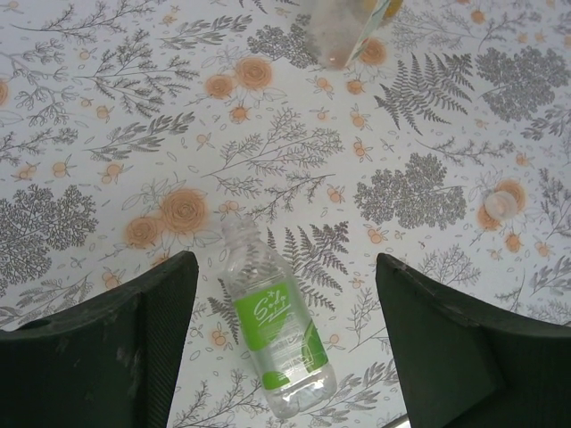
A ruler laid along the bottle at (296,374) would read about 6.9 inches.
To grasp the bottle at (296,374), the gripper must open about 2.1 inches.
